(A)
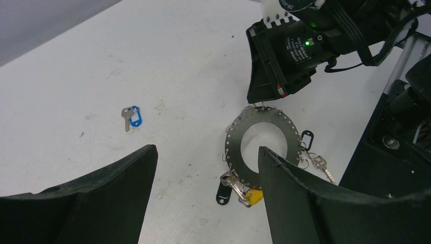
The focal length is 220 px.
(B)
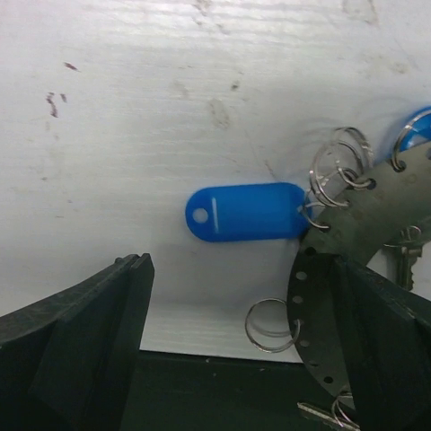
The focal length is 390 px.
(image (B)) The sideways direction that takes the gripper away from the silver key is left.
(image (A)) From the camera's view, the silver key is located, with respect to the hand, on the left.
